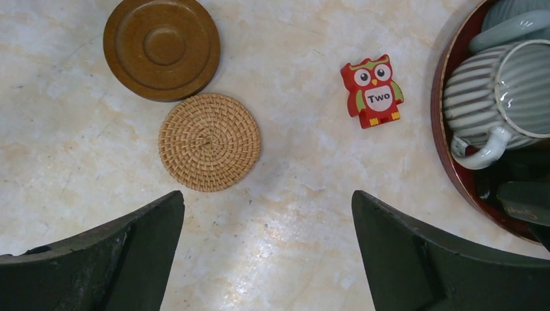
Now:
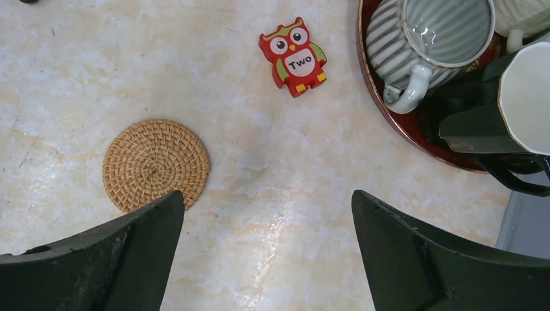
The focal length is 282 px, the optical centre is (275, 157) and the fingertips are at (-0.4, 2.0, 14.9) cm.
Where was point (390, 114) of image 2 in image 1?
[455, 166]
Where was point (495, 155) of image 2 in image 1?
out of view
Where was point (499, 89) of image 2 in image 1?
out of view
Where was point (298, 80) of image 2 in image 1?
[373, 114]
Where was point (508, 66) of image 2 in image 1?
out of view
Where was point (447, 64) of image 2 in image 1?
[530, 133]
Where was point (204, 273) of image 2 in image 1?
[242, 278]
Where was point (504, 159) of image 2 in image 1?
out of view
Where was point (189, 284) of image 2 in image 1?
[226, 286]
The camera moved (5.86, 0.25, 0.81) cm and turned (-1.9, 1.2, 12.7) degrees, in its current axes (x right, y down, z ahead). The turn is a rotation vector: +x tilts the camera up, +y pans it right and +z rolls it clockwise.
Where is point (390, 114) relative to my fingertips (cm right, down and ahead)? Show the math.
In image 1: (455, 166)
Lens distortion: small
With the camera's turn undone = (455, 166) rotated by (1.9, -1.2, -12.7) degrees = (444, 118)
Shift in x = 444 - 390 = 54 px
Pixels from centre = 444 - 275 = 169 px
Depth = (focal length * move right - pixels from centre * move ahead) / shift = (282 * 5.86 - 169 * 0.81) / 54 = (1652.52 - 136.89) / 54 = 1515.63 / 54 = 28.1 cm
Right of the camera ~ 11.6 cm
Down from the camera ~ -4.3 cm
Offset = (right, down, depth) - fingertips = (11.6, -4.3, 28.1) - (-0.4, 2.0, 14.9) = (12.0, -6.3, 13.2) cm
Between the fingers? no
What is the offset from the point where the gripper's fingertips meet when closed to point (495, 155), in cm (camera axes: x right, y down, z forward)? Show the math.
In image 1: out of view, so can't triangulate
Estimated depth ~ 25.8 cm
Right of the camera ~ 20.5 cm
Down from the camera ~ -0.2 cm
Offset = (right, down, depth) - fingertips = (20.5, -0.2, 25.8) - (-0.4, 2.0, 14.9) = (20.9, -2.2, 10.9) cm
Between the fingers? no
